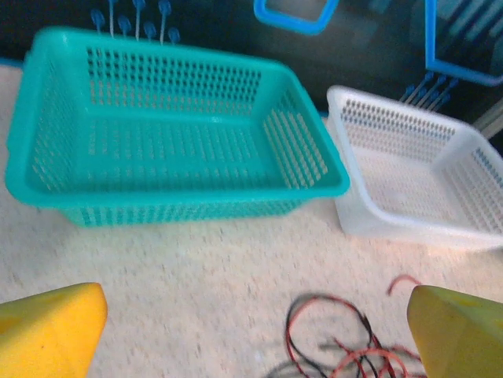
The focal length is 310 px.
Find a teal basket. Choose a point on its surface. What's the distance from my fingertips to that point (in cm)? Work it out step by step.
Where the fingertips would meet: pixel (255, 301), depth ~ 9.3 cm
Teal basket: pixel (180, 134), depth ~ 47.3 cm
Ahead = object depth - fingertip depth = 47.3 - 9.3 = 38.0 cm
Right of the fingertips ~ -11.1 cm
Down from the fingertips ~ -11.8 cm
Distance = sqrt(ahead**2 + right**2 + down**2) = sqrt(38.0**2 + (-11.1)**2 + (-11.8)**2) = 41.3 cm
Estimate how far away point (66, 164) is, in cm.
35.9
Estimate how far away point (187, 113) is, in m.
0.495
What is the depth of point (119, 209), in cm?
30.1
